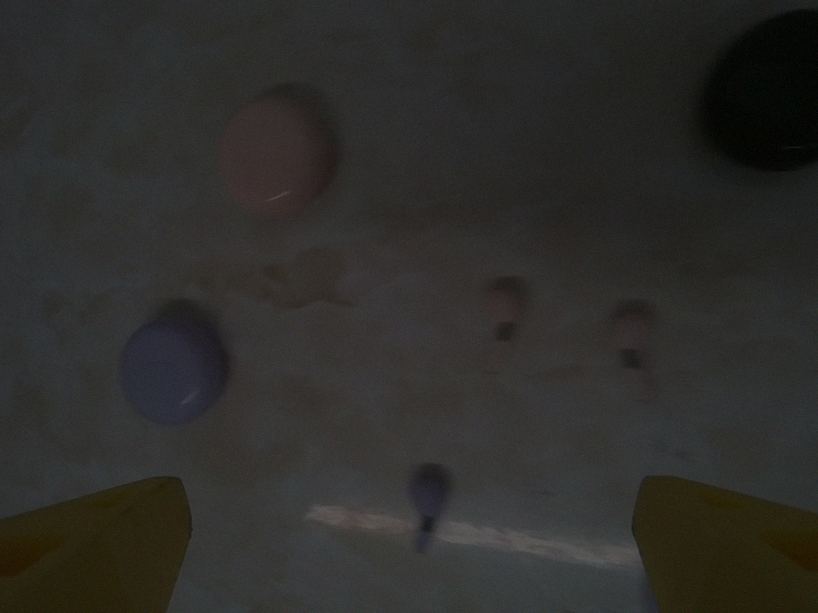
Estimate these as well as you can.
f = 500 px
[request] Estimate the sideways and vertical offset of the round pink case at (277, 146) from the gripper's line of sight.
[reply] left 2.1 inches, then up 1.8 inches
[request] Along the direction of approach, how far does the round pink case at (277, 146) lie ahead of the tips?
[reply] 5.7 inches
